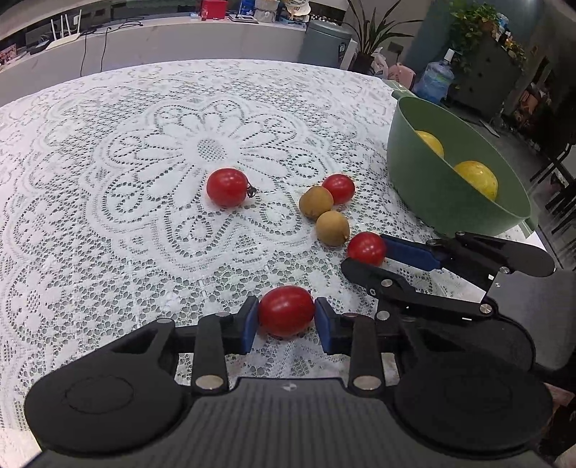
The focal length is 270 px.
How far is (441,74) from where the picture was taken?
5.559 feet

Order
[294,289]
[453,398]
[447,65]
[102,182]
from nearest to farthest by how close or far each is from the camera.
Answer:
1. [453,398]
2. [294,289]
3. [102,182]
4. [447,65]

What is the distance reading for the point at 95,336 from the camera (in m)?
0.129

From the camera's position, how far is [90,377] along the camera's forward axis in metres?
0.049

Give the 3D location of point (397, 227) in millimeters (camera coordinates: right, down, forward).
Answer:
(104, -13, 246)

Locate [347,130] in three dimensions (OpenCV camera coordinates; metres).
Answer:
(0.077, -0.146, 0.329)

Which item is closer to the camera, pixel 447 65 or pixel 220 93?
pixel 220 93

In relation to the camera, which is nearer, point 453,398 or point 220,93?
point 453,398

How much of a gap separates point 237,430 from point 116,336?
0.132 m

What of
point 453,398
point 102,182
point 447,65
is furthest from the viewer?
point 447,65

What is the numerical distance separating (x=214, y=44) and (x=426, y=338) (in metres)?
1.586

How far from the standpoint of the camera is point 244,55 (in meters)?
1.258

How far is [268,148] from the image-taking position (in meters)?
0.266

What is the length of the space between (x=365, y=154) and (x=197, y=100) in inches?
8.76

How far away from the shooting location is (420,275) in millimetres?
216

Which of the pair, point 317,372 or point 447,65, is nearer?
point 317,372

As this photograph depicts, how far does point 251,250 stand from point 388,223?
135mm

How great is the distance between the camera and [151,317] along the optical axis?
147 millimetres

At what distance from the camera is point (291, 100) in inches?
13.69

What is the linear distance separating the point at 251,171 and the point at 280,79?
25.2 cm

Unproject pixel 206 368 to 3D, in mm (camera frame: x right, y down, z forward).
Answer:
(-23, 35, 66)

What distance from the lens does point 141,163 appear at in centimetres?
21.5

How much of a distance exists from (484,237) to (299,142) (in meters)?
0.212
